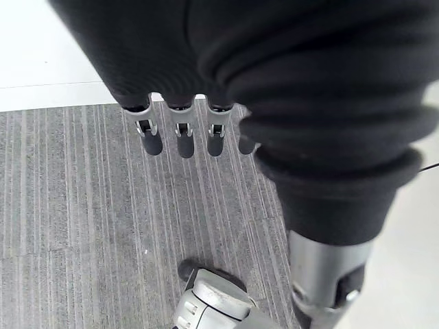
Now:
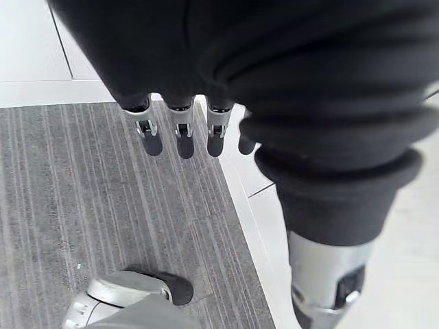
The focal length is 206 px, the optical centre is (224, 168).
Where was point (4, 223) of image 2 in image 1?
[89, 207]
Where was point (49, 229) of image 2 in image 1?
[123, 215]
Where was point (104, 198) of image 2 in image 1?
[169, 191]
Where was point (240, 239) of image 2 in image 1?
hidden
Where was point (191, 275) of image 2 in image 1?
[244, 275]
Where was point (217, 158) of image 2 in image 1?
hidden
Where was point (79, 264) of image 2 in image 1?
[146, 250]
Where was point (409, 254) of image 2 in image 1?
out of view
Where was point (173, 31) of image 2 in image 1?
on the gripper
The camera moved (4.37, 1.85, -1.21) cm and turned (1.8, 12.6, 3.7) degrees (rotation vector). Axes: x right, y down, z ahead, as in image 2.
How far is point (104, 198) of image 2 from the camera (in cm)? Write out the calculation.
Match in image 1: (169, 191)
Lens distortion: small
Corrected for the turn = (169, 191) rotated by (-1.8, -12.6, -3.7) degrees = (118, 205)
Shift in x = 118 - 104 = 14 px
Pixels from centre = 118 - 224 = -106 px
Depth = (focal length · move right - pixels from centre · move ahead) / shift = (206 · 4.37 - (-106) · (-1.21)) / 14 = (900.22 - 128.26) / 14 = 771.96 / 14 = 55.1 cm
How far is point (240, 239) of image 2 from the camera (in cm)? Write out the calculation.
Match in image 1: hidden, so can't triangulate
Estimated depth ≈ 63.7 cm
